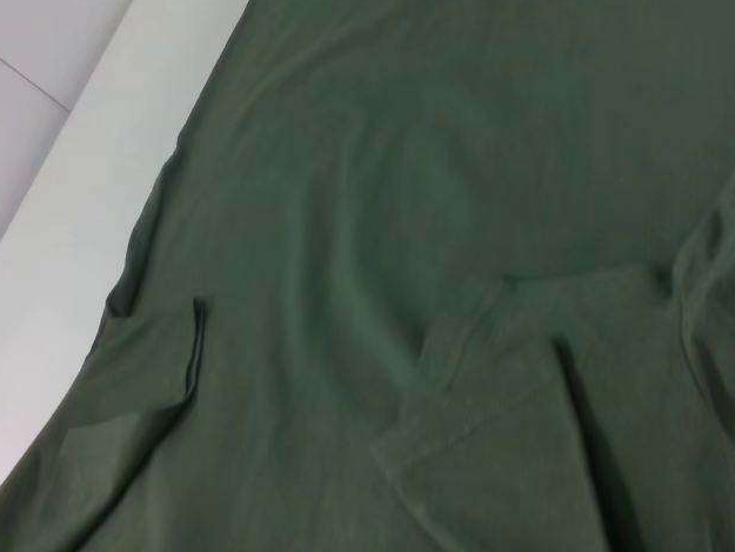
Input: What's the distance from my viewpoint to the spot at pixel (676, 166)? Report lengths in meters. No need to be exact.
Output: about 0.28 m
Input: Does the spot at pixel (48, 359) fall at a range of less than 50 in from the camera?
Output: yes
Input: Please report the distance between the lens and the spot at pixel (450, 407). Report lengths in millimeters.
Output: about 284 mm
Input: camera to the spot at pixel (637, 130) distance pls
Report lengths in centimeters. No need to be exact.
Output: about 30 cm
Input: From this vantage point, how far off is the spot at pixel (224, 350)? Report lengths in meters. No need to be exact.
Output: about 0.41 m
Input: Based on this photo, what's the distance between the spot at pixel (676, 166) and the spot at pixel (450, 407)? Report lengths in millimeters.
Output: about 130 mm
